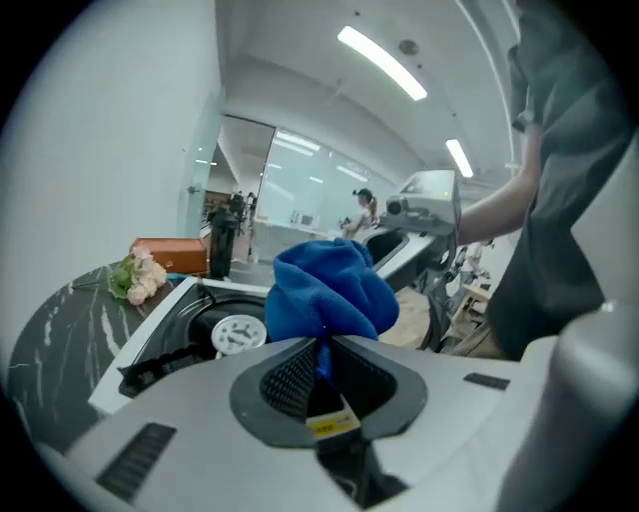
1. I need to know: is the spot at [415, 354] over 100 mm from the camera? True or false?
false
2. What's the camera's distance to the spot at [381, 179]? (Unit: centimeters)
341.2 cm
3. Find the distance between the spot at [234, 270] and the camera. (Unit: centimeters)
51.0 cm
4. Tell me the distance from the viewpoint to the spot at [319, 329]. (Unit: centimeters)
9.7 cm
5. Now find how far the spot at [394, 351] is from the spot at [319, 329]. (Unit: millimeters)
49 mm
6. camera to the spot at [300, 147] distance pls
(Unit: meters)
2.437 m
